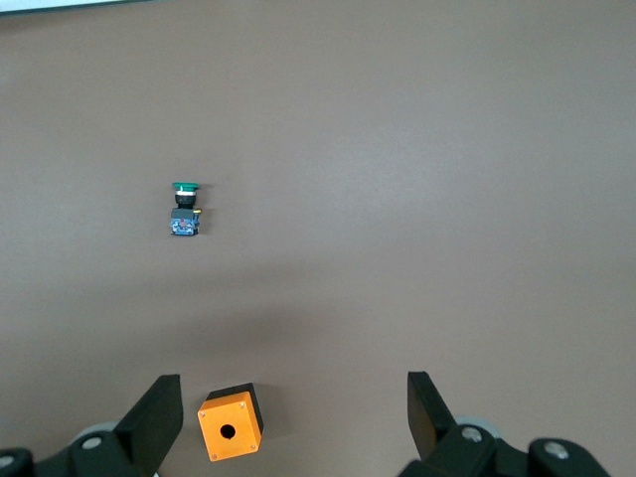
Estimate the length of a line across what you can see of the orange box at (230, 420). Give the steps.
True span ≈ 9.6 cm
Endpoints: (223, 390), (239, 455)
Apparent span = √((239 - 223)² + (455 - 390)²) = 67 px
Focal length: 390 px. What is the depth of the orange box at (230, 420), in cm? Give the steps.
Distance = focal length · true span / apparent span = 390 · 9.6 / 67 = 55.9 cm
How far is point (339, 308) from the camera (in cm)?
60.4
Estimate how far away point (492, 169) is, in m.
0.59
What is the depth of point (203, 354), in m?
0.61
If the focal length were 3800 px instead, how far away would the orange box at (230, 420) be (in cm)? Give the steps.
Distance = focal length · true span / apparent span = 3800 · 9.6 / 67 = 544.5 cm
